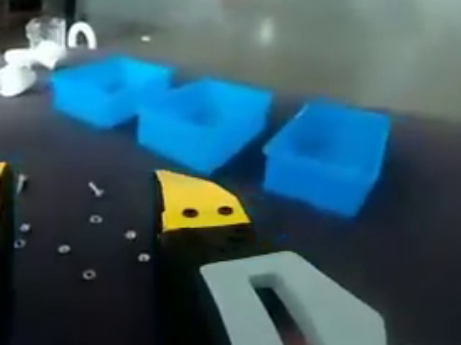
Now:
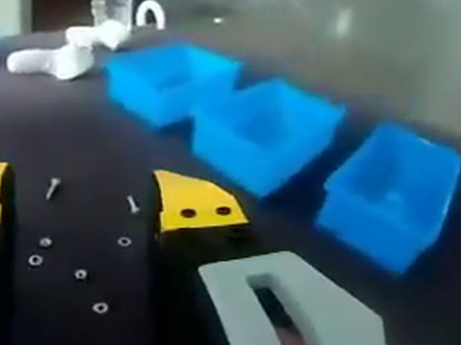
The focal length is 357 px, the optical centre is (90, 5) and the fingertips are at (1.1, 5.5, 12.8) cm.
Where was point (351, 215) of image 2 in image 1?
[291, 173]
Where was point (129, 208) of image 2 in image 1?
[93, 192]
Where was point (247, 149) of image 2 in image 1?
[191, 136]
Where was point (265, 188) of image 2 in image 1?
[212, 165]
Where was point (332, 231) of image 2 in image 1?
[277, 190]
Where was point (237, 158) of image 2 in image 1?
[183, 144]
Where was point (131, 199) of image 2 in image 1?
[92, 184]
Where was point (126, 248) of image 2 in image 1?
[98, 225]
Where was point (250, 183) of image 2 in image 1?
[198, 163]
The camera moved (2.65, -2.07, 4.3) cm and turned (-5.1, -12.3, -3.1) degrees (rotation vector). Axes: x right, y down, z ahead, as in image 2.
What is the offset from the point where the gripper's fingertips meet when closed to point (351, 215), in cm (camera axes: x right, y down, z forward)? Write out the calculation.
In image 1: (291, 173)
Lens distortion: too large to triangulate
Depth by eye ≈ 19.1 cm
Right of the camera ≈ 21.0 cm
Down from the camera ≈ 17.0 cm
From the fingertips = (right, down, depth) - fingertips = (21.0, 17.0, 19.1) - (1.1, 5.5, 12.8) = (19.9, 11.5, 6.3) cm
Between the fingers? no
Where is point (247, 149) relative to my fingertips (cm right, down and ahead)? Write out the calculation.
In image 1: (191, 136)
Lens distortion: too large to triangulate
Depth by eye ≈ 28.5 cm
Right of the camera ≈ 14.4 cm
Down from the camera ≈ 13.3 cm
From the fingertips = (right, down, depth) - fingertips = (14.4, 13.3, 28.5) - (1.1, 5.5, 12.8) = (13.3, 7.8, 15.7) cm
Between the fingers? no
